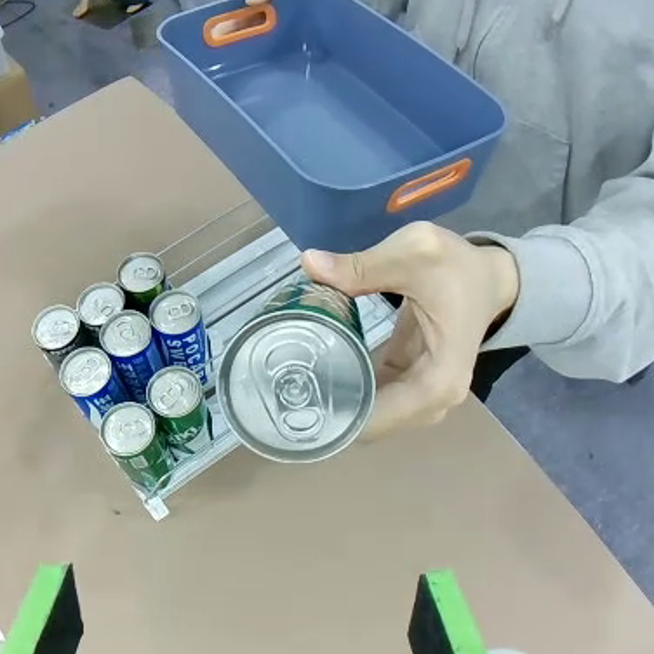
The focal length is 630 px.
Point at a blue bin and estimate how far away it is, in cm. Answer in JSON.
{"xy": [353, 133], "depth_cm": 56.2}
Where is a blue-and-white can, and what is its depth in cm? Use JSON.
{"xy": [176, 313], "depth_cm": 60.4}
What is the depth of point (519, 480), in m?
0.660
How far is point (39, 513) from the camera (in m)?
0.680
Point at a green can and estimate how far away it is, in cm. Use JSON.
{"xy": [176, 400], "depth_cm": 56.9}
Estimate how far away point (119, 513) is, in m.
0.675
